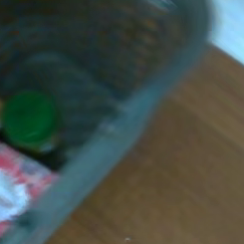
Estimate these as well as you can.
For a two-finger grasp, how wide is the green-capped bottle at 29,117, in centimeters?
7.1 cm
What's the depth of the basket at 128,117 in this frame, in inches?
9.8 in
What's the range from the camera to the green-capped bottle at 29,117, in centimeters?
42.2 cm
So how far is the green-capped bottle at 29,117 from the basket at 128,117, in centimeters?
22.2 cm
